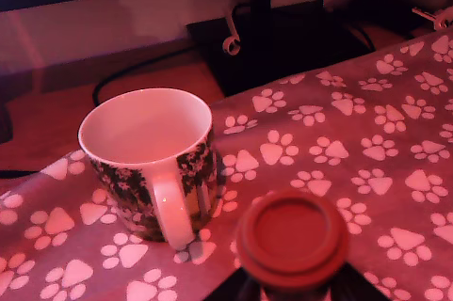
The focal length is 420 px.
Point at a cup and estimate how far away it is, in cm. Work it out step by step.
Pixel: (146, 140)
Edges: (126, 93), (200, 227)
Size in pixels = sqrt((200 - 126)^2 + (227 - 93)^2) = 153 px
Physical size ≈ 10.6 cm
Depth = focal length * physical size / size in pixels = 420 * 10.6 / 153 = 29.1 cm
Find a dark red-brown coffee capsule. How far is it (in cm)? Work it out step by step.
Pixel: (293, 236)
Edges: (292, 190), (292, 292)
Size in pixels = 292 - 190 = 102 px
Physical size ≈ 2.8 cm
Depth = focal length * physical size / size in pixels = 420 * 2.8 / 102 = 11.5 cm
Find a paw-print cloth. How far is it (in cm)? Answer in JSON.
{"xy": [437, 135], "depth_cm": 37.7}
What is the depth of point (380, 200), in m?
0.321
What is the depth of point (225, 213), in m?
0.316
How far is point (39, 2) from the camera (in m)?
0.342
